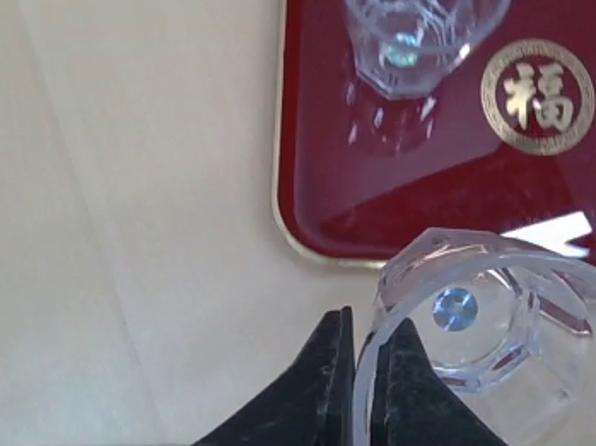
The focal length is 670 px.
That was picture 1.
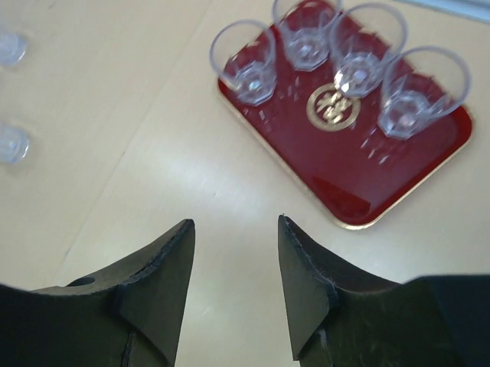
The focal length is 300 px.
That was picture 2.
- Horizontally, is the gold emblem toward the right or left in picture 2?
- Right
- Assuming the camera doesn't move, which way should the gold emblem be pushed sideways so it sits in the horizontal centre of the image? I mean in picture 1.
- Left
